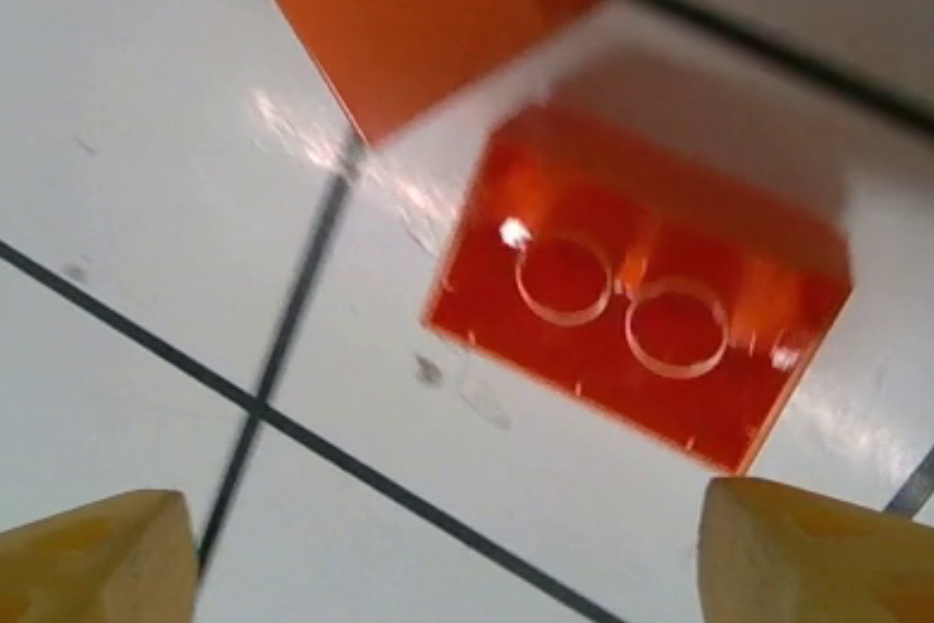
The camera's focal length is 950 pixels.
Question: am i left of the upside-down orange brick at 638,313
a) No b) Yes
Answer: b) Yes

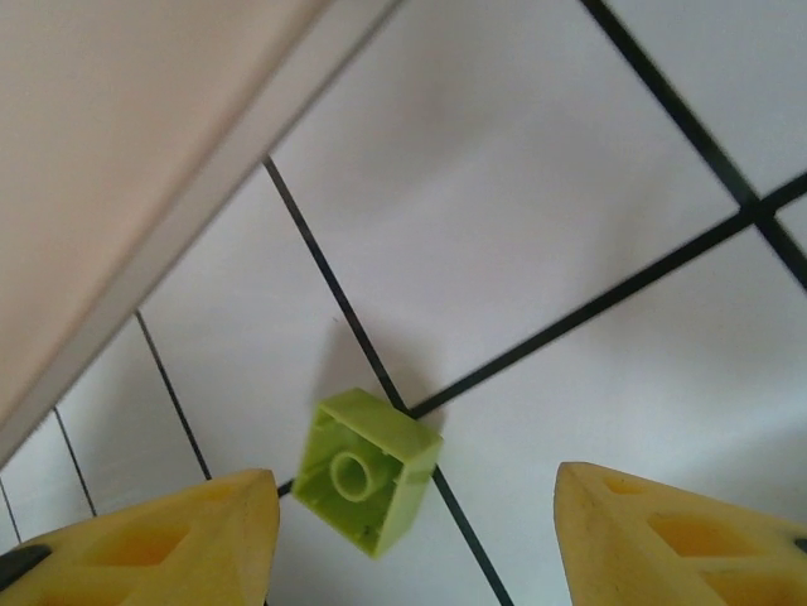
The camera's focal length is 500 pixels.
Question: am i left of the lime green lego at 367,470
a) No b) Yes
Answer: a) No

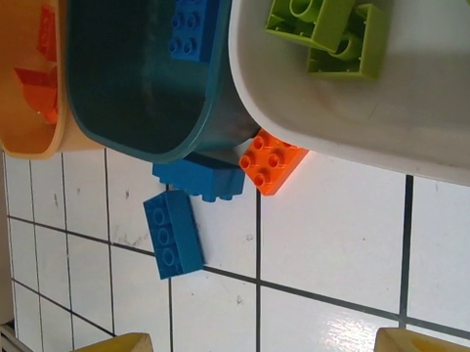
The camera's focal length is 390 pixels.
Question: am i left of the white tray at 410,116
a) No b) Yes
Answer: b) Yes

